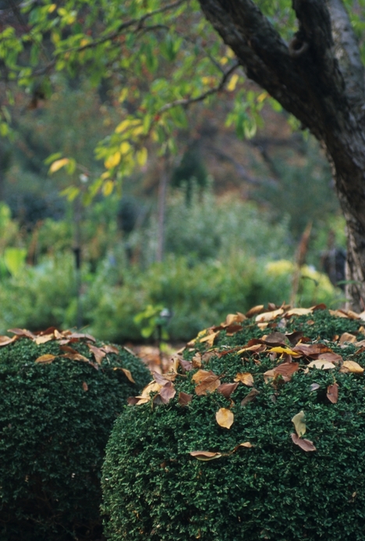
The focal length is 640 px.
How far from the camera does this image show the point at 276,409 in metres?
2.01

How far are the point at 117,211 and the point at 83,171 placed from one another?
1161 centimetres

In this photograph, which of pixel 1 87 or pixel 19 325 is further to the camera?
pixel 19 325

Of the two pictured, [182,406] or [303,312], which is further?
[303,312]

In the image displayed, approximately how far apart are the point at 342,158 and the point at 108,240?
358 inches

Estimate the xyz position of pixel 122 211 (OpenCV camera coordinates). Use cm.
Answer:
(-166, -165, 1780)

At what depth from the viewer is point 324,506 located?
184 cm

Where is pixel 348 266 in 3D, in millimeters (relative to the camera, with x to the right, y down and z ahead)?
(898, -21, 3527)

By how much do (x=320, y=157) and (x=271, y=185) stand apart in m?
2.21

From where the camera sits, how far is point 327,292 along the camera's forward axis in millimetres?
7261

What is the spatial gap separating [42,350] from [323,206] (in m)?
13.5

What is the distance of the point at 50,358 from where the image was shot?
2.73m

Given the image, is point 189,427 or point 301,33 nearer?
point 189,427

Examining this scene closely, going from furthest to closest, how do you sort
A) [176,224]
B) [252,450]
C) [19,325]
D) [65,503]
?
[176,224], [19,325], [65,503], [252,450]

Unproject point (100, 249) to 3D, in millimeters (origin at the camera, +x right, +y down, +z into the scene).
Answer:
(-1532, -391, 11876)

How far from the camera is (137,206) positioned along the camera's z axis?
1806cm

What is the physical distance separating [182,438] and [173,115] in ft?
9.42

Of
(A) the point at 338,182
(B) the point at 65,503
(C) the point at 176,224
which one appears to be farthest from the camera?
(C) the point at 176,224

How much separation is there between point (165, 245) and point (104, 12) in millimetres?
7884

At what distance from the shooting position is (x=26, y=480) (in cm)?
250

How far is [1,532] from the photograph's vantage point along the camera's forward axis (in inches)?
102

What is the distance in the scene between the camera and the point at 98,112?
16.5m

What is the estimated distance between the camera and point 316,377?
213 cm
